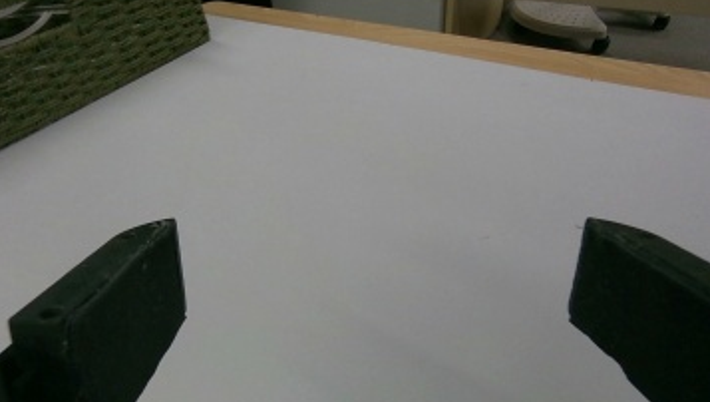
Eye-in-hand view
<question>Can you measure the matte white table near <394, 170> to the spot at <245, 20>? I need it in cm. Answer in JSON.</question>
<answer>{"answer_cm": 40.6}</answer>
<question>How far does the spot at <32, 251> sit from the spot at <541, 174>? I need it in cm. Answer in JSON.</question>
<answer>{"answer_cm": 34.6}</answer>
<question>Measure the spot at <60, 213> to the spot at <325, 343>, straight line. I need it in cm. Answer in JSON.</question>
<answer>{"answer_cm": 22.8}</answer>
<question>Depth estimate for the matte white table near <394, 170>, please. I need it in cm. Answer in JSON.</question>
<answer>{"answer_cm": 31.3}</answer>
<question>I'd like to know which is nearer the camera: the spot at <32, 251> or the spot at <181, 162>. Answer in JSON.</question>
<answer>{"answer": "spot at <32, 251>"}</answer>
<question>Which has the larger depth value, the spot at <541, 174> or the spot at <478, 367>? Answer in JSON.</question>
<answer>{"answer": "spot at <541, 174>"}</answer>
